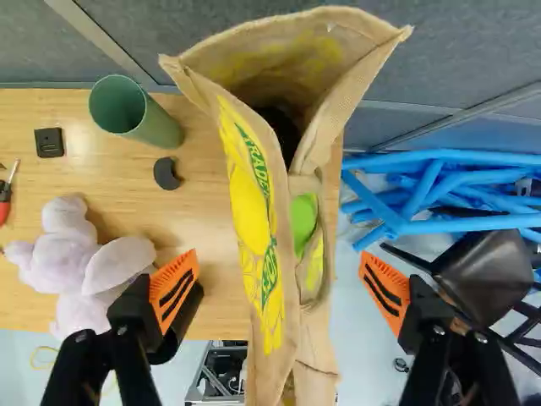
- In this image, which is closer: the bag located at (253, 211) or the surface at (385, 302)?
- The surface at (385, 302).
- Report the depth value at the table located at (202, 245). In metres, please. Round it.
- 0.50m.
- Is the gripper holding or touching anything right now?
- No, its two orange-tipped fingers are open and don't appear to be holding anything.
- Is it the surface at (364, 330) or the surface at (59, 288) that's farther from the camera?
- The surface at (364, 330).
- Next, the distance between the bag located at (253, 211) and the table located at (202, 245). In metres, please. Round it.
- 0.22m.
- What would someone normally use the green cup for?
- Holding drinks
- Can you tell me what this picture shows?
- An open gripper with orange fingertips is near a tan and yellow shopping bag, with a wooden table holding a plush toy and a green cup on the left and a pile of blue tubes on the right.
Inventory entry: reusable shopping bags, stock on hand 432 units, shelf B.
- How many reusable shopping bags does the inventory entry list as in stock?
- 432 units
